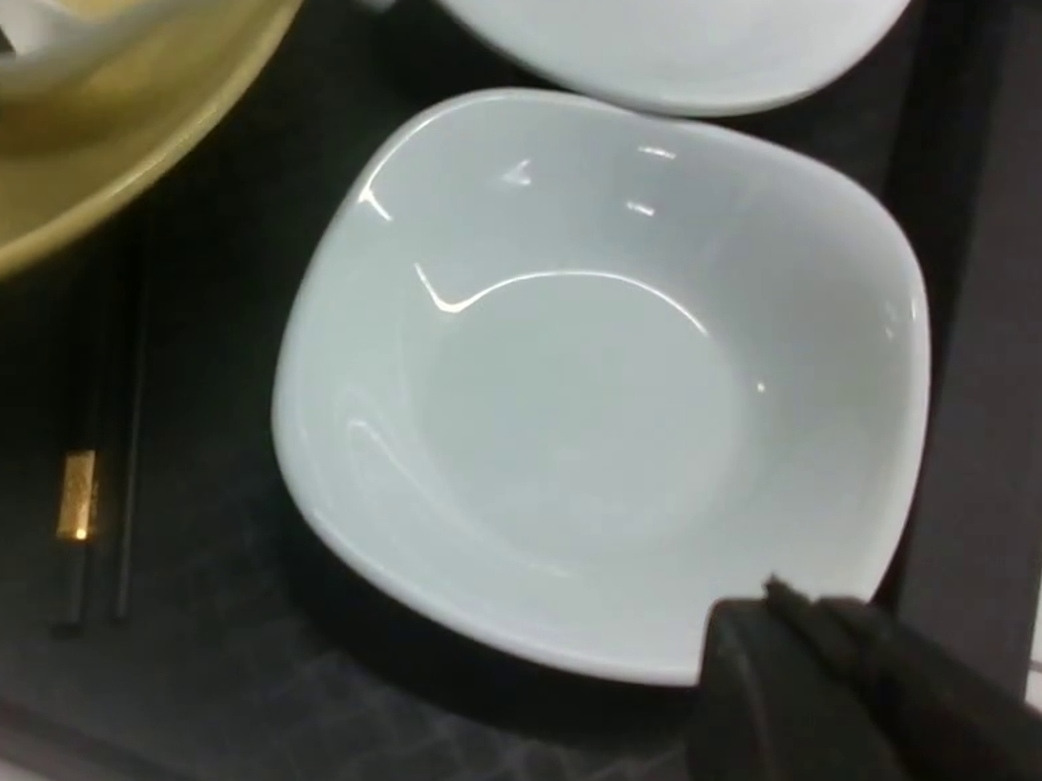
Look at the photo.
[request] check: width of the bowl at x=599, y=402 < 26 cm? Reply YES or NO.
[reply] YES
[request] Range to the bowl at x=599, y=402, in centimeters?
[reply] It's 26.9 cm away.
